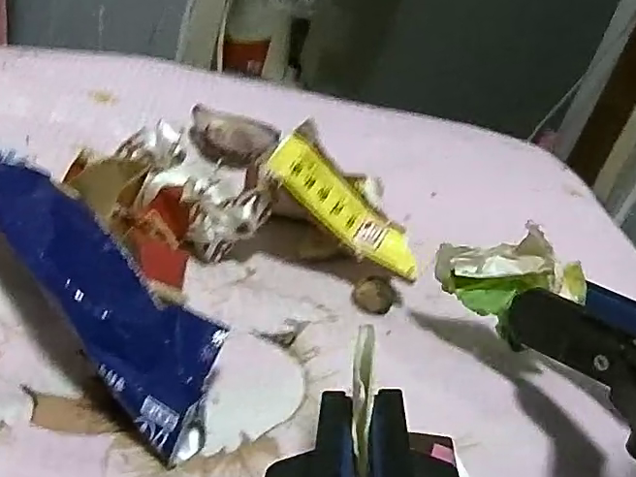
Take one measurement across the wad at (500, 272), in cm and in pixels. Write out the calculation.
True size ≈ 4.1 cm
Opposite edges: (440, 284), (562, 261)
Apparent size = √((562 - 440)² + (284 - 261)²) = 124 px
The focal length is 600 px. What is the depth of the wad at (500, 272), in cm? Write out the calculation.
Distance from the camera = focal length · true size / apparent size = 600 · 4.1 / 124 = 19.8 cm
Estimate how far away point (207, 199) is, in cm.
21.1
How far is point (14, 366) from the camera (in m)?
0.143
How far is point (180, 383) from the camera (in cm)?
14.1
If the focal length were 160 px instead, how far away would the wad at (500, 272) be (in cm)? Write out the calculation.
Distance from the camera = focal length · true size / apparent size = 160 · 4.1 / 124 = 5.3 cm
